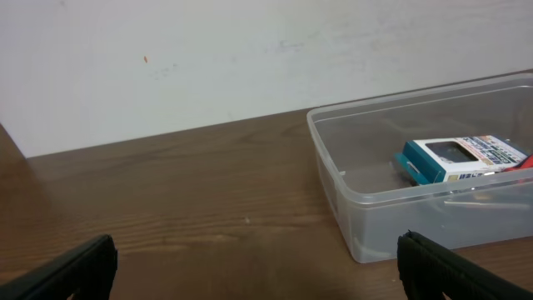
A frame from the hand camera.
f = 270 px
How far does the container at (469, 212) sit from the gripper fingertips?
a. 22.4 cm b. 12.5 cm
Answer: a. 22.4 cm
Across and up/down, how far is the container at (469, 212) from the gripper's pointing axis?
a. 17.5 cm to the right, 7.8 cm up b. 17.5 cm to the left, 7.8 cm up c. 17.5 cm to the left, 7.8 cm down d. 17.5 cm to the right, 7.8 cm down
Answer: d. 17.5 cm to the right, 7.8 cm down
